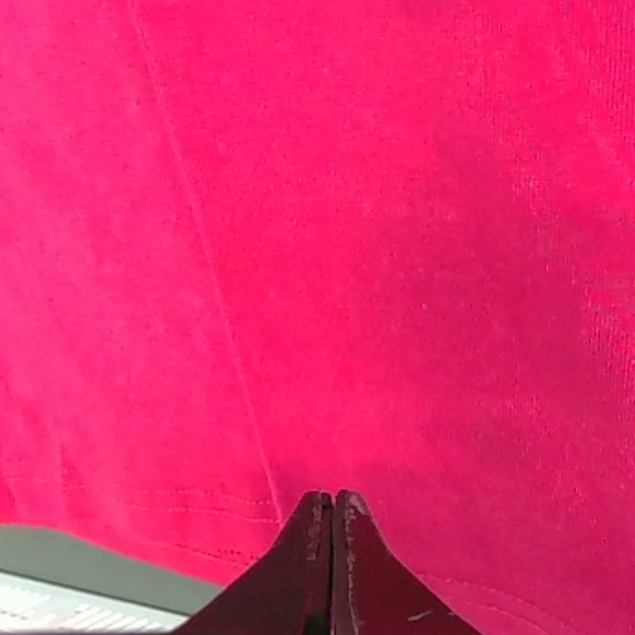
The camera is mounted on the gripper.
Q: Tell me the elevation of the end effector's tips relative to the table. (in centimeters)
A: about 3.5 cm
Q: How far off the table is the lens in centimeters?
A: about 13.5 cm
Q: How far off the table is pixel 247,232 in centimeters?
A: about 0.0 cm
